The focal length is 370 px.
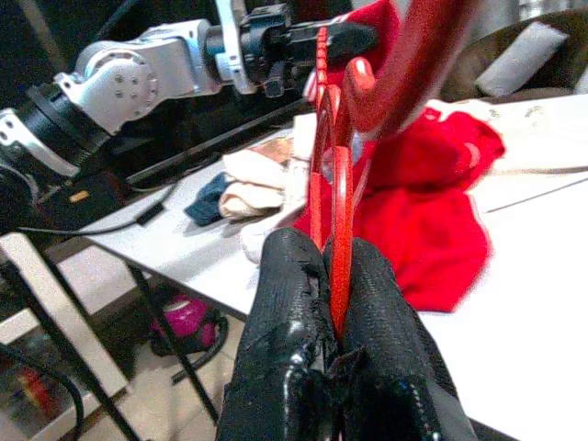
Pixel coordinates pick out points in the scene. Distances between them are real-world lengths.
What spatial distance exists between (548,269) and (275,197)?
1.160 feet

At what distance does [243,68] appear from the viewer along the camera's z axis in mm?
307

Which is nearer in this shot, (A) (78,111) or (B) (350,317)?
(B) (350,317)

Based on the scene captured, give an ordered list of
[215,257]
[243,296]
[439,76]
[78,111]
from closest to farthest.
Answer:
[439,76] → [78,111] → [243,296] → [215,257]

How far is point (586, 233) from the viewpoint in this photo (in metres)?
0.32

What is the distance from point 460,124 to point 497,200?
13.0cm

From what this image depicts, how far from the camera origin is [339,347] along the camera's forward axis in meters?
0.07

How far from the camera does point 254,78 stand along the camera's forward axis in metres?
0.31

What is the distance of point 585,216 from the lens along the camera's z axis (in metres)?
0.34

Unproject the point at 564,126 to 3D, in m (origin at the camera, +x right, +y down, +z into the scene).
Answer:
(0.398, -0.136, 0.542)

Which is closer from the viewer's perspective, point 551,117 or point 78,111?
point 78,111

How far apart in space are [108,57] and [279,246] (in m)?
0.28

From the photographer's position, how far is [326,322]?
6.3 centimetres

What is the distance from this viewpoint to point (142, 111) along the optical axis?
0.31 meters

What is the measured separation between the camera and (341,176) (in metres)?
0.08

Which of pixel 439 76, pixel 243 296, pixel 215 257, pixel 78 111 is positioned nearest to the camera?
pixel 439 76

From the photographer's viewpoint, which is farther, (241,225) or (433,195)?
(241,225)

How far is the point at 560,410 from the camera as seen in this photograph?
0.674ft

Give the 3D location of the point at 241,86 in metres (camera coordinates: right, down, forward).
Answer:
(-0.044, -0.113, 0.317)

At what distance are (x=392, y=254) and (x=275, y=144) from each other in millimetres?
336

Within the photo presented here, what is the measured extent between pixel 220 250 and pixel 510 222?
0.35 meters

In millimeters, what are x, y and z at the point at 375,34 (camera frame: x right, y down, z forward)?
(62, -139, 278)

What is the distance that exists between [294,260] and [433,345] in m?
0.03
